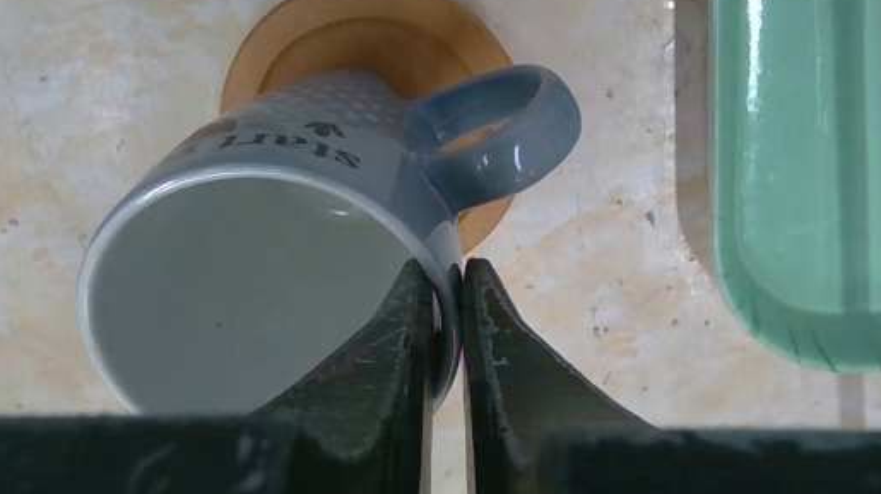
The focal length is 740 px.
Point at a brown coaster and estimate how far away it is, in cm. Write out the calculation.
Location: (363, 38)
Edge pixels: (240, 46), (488, 28)
Apparent span = sqrt((488 - 240)**2 + (46 - 28)**2) = 249 px
True span ~ 7.1 cm
Distance = focal length * true span / apparent span = 740 * 7.1 / 249 = 21.1 cm
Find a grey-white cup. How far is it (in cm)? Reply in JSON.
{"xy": [260, 269], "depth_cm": 15.9}
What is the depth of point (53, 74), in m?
0.218
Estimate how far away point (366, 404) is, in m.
0.079
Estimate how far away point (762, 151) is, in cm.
21.5
